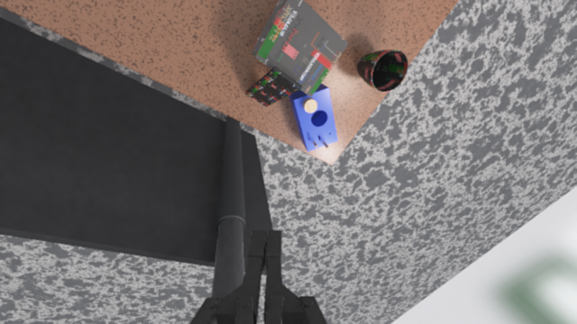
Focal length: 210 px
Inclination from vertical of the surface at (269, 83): 32 deg
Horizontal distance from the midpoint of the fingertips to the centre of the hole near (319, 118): 17 centimeters
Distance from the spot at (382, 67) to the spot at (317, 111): 18 centimeters
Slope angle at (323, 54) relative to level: 0 deg
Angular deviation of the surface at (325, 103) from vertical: 90 deg
